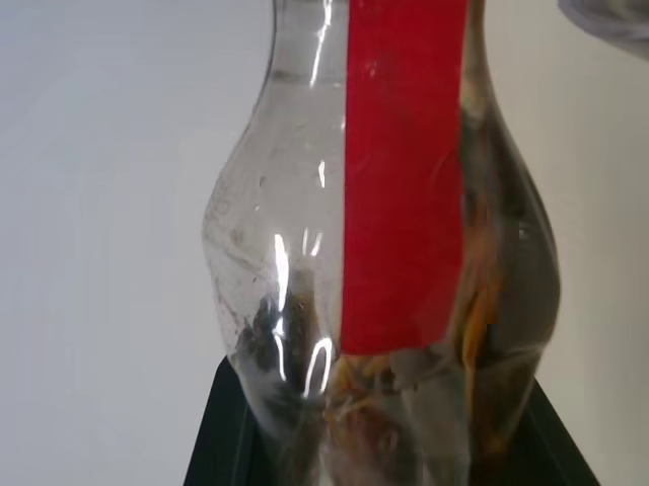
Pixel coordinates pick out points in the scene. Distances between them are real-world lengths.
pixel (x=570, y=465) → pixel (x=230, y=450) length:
5.3 centimeters
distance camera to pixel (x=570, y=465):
6.2 centimeters
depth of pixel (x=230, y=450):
6.2 centimeters
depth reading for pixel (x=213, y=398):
7.1 centimeters
